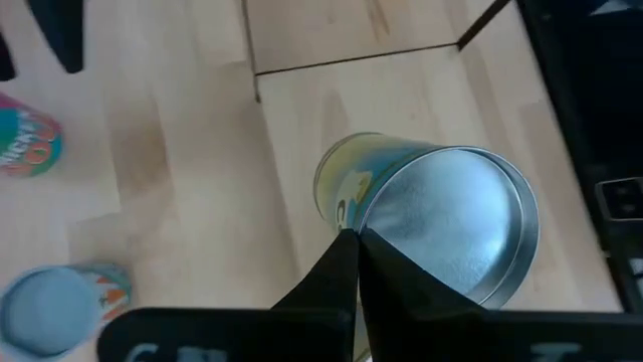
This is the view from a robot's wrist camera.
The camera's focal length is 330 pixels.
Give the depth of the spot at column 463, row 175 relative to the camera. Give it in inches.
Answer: The distance between the camera and the spot at column 463, row 175 comes out to 5.0 inches.
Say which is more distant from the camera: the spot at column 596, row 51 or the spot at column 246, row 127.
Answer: Of the spot at column 596, row 51 and the spot at column 246, row 127, the more remote from the camera is the spot at column 596, row 51.
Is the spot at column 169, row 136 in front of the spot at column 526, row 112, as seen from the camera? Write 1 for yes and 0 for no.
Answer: 1
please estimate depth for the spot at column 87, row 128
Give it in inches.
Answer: In camera coordinates, the spot at column 87, row 128 has a depth of 12.0 inches.
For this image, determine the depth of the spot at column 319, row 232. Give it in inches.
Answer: The image puts the spot at column 319, row 232 at a depth of 10.7 inches.
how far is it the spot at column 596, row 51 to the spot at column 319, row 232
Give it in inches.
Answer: The distance separating the spot at column 596, row 51 and the spot at column 319, row 232 is roughly 16.5 inches.
